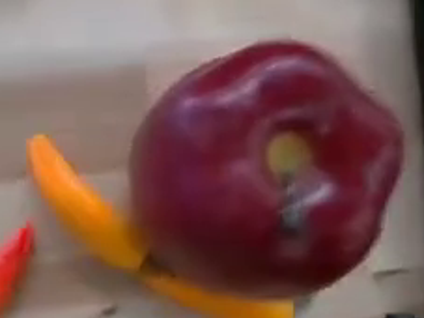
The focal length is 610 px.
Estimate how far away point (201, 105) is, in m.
0.14
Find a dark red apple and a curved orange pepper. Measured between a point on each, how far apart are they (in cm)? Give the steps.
Dark red apple: pixel (267, 165), depth: about 13.6 cm
Curved orange pepper: pixel (115, 240), depth: about 19.9 cm
Offset across the image: about 3.9 cm
Depth offset = 19.9 - 13.6 = 6.3 cm
Distance = sqrt(offset across the image^2 + depth offset^2) = sqrt(3.9^2 + 6.3^2) = 7.4 cm
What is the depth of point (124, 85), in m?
0.21
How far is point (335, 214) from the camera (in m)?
0.14
